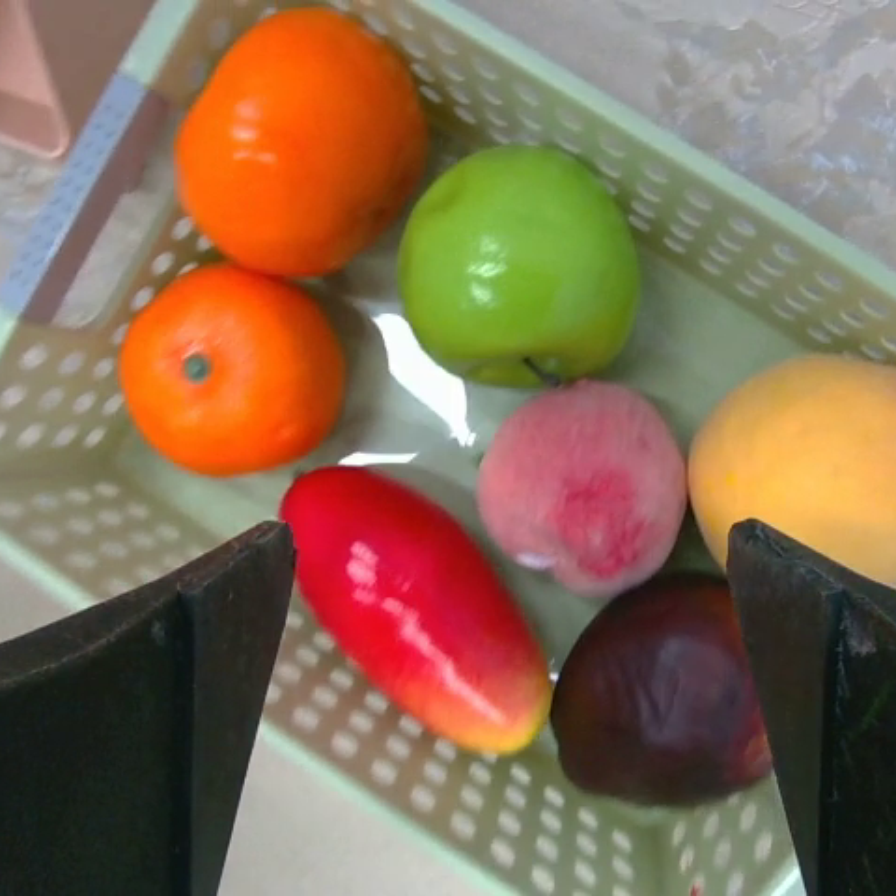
How far forward until the jaws are level with the green basket at pixel (30, 458)?
[1] 146 mm [2] 78 mm
[2]
How far ahead of your fingertips is the yellow mango at pixel (852, 456), counting only the way the gripper faces?
[1] 16 mm [2] 27 mm [3] 10 mm [4] 44 mm
[4]
Q: lateral offset of the yellow mango at pixel (852, 456) from the end effector's fingertips.
[1] 94 mm left [2] 94 mm right
[2]
Compute the lateral displacement of the dark purple fruit at pixel (658, 727) from the center of the fingertips.
[1] 44 mm right [2] 44 mm left
[1]
Lateral offset direction of the green basket at pixel (30, 458) relative to the TCP: left or right?
[1] left [2] right
[1]
